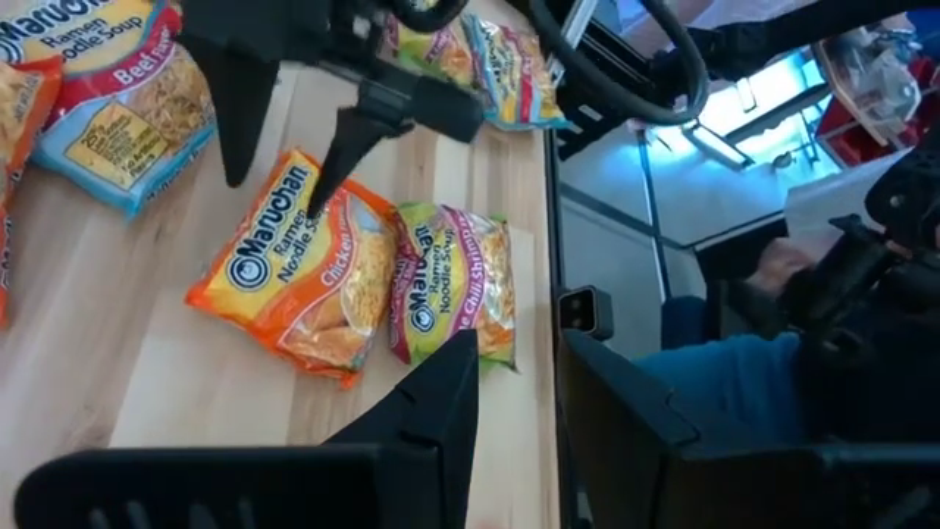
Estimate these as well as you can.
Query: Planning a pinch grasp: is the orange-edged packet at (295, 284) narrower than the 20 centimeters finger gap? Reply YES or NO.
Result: YES
